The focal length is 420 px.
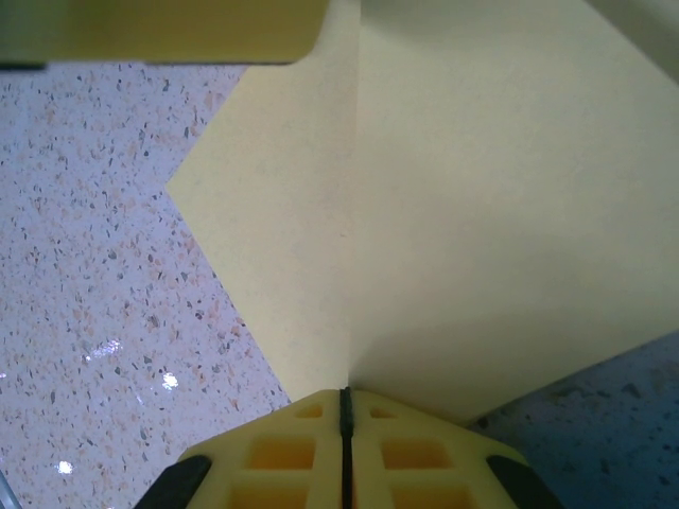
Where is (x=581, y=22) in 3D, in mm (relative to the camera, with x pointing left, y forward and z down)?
(-39, 67, -39)

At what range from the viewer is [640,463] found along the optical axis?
2.67 inches

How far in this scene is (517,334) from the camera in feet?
0.249

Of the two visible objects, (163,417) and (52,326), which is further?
(52,326)

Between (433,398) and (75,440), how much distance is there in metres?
0.148

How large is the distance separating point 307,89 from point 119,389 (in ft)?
0.387

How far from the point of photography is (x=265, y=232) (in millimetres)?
106

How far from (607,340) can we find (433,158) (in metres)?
0.045

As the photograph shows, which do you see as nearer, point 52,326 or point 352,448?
point 352,448

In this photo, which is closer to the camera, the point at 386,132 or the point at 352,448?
the point at 352,448

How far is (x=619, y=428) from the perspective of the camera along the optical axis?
6.9 cm

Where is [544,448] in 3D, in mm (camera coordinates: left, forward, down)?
(-37, 75, 35)

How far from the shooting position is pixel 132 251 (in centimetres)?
13.5

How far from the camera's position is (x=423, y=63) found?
81 mm

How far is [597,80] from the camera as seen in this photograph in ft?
0.219

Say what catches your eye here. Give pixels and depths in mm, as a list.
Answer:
- paper [477,212]: 78 mm

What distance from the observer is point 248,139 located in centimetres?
10.8

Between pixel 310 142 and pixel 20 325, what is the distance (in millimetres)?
164
